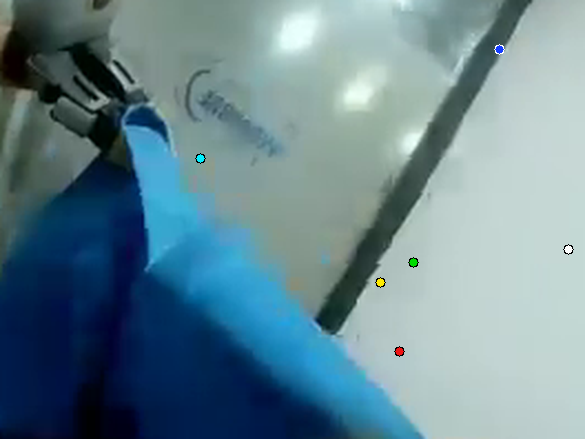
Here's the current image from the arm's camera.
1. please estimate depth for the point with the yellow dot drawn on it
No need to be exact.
Around 1044 mm.
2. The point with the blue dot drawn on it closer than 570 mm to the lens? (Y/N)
N
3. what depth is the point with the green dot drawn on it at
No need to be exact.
981 mm, roughly.
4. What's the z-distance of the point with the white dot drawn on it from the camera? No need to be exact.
Maybe 653 mm.
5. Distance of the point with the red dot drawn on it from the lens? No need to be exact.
It's about 865 mm away.
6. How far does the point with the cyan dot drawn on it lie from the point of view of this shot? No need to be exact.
974 mm or so.
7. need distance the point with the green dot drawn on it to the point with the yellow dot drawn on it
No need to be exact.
102 mm
